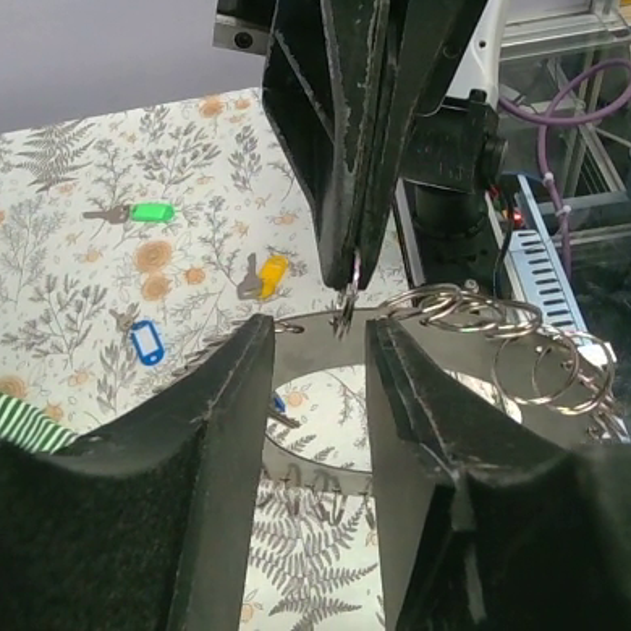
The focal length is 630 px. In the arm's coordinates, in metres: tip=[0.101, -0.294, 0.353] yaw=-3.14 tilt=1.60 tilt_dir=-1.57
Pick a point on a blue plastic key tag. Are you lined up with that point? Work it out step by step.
Blue plastic key tag: at (149, 347)
Going straight down, the gripper lands at: (396, 625)
Gap right in the image ~ -0.204 m
Gap up in the image ~ 0.220 m
Image right, in the arm's axes = (cos(yaw), sin(yaw)) = (cos(-3.14), sin(-3.14)) = (-1.000, -0.002)
Image up, in the arm's axes = (-sin(yaw), cos(yaw)) = (0.002, -1.000)
Move = gap right * image right + gap up * image up = -0.204 * (-1.000, -0.002) + 0.220 * (0.002, -1.000) = (0.204, -0.220) m
New position = tip + move = (0.101, -0.294) + (0.204, -0.220) = (0.305, -0.514) m
Distance to move = sqrt(0.204**2 + (-0.220)**2) = 0.300 m
Lined up (within 0.02 m)? 0.300 >= 0.02, so no
